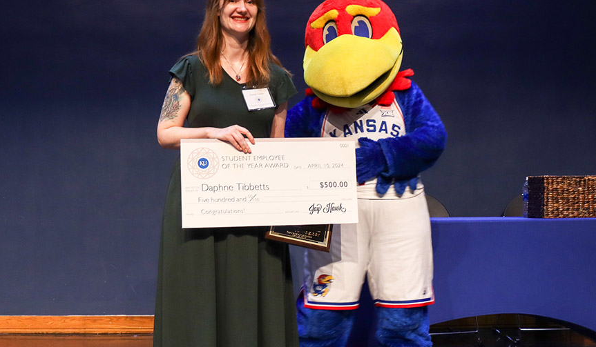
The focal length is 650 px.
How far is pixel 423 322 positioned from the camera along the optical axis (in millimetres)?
2364

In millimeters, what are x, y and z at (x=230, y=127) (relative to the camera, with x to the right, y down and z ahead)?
(-209, -143, 2009)

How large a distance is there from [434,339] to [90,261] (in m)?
2.25

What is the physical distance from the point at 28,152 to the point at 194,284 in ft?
9.00

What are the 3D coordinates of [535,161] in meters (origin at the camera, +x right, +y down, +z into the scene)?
(1.61, -0.08, 4.43)

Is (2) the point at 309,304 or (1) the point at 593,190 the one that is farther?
(1) the point at 593,190

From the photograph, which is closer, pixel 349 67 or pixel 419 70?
pixel 349 67

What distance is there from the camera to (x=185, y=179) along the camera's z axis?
6.55 feet

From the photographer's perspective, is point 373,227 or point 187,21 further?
point 187,21

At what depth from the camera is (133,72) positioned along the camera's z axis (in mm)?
4348

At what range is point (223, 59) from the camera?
2.13m

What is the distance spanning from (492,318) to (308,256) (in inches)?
94.1

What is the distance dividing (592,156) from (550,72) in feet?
2.10

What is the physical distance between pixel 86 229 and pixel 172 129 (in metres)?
2.49

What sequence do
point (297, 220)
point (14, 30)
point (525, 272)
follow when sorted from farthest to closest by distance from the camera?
point (14, 30) > point (525, 272) > point (297, 220)

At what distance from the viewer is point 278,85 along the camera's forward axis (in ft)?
7.14

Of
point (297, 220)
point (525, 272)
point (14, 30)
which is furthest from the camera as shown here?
point (14, 30)

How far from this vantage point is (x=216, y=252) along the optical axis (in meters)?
2.06

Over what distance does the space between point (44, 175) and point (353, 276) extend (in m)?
2.76

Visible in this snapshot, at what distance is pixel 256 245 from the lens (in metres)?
2.06

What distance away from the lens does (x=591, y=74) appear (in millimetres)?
4473

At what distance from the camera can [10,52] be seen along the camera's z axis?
4300 millimetres

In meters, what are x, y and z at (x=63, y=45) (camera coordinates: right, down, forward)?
(-1.56, -0.85, 4.32)
